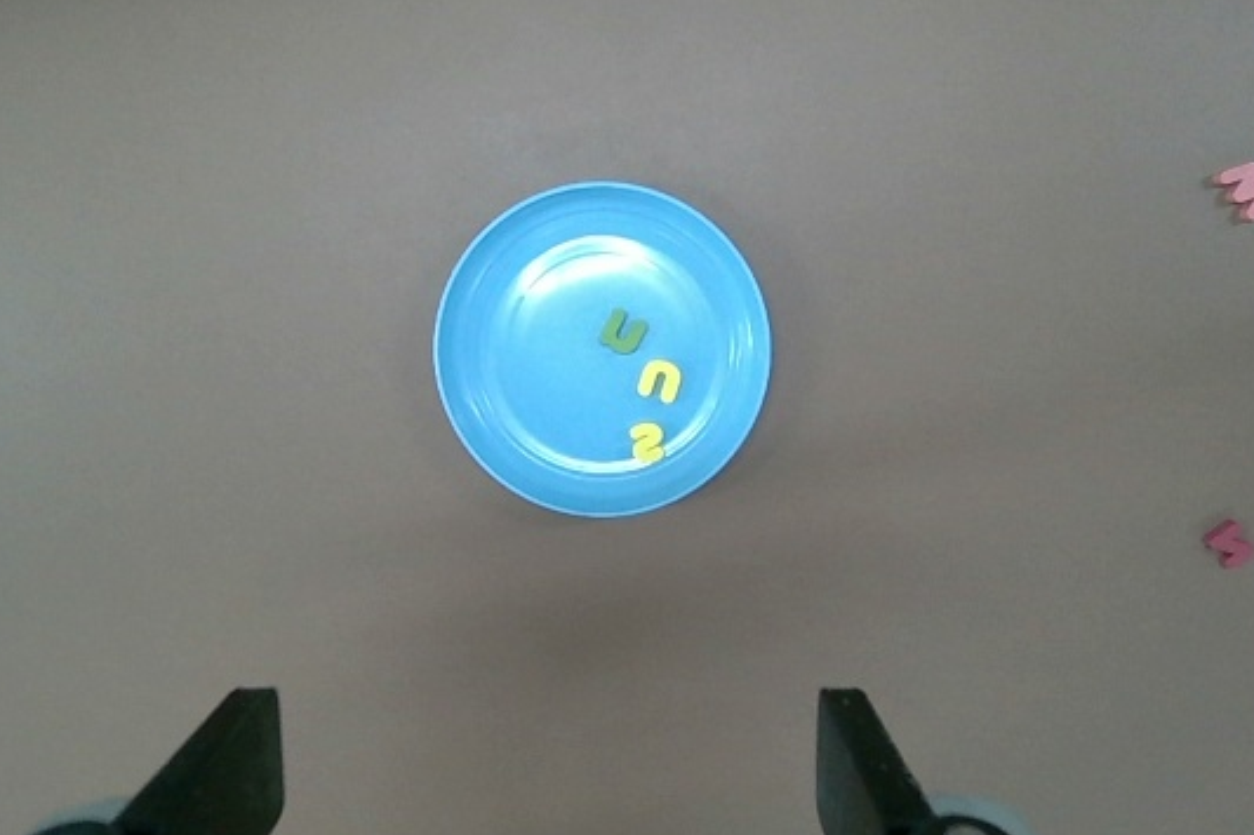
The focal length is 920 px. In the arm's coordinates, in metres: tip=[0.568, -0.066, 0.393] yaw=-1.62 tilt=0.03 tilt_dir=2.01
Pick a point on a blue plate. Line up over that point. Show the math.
Blue plate: at (598, 323)
Where the gripper would land: (612, 398)
Error right in the image ≈ -0.007 m
Error up in the image ≈ 0.046 m
Image right, in the arm's axes = (cos(yaw), sin(yaw)) = (cos(-1.62), sin(-1.62)) = (-0.049, -0.999)
Image up, in the arm's axes = (-sin(yaw), cos(yaw)) = (0.999, -0.049)
Move = error right × image right + error up × image up = -0.007 × (-0.049, -0.999) + 0.046 × (0.999, -0.049) = (0.046, 0.005) m
Goal = tip + move = (0.568, -0.066) + (0.046, 0.005) = (0.614, -0.061) m
Length of the move = √(0.046² + 0.005²) = 0.046 m
Lined up before the move (within 0.02 m)? 0.046 ≥ 0.02, so no
